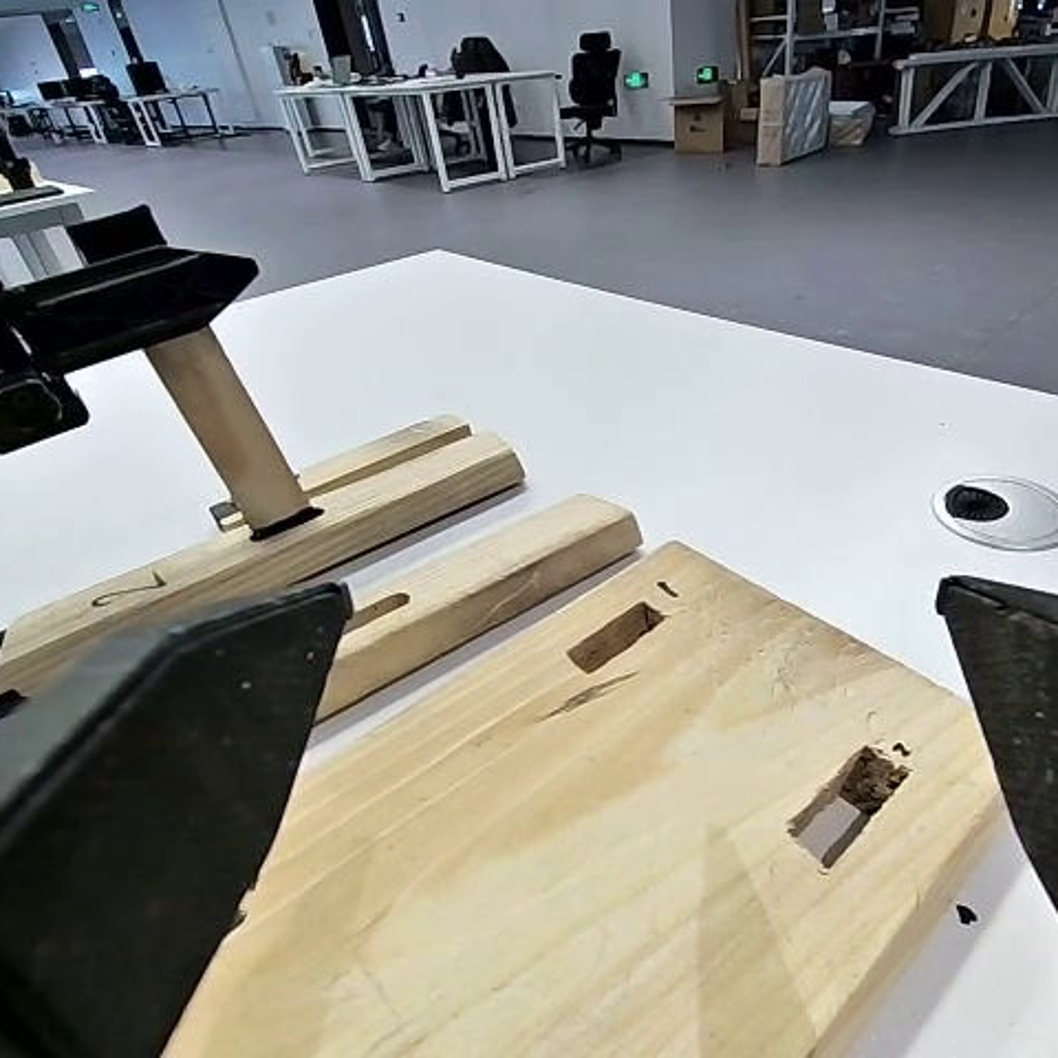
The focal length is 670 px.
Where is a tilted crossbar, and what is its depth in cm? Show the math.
Location: (232, 426)
Endpoints: (203, 447), (260, 414)
Apparent span = √((260 − 203)² + (447 − 414)²) = 66 px
Real span ≈ 2.5 cm
Depth = focal length × real span ÷ apparent span = 670 × 2.5 ÷ 66 = 25.4 cm
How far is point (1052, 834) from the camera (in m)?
0.07
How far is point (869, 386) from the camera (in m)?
0.41
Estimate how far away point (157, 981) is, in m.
0.06
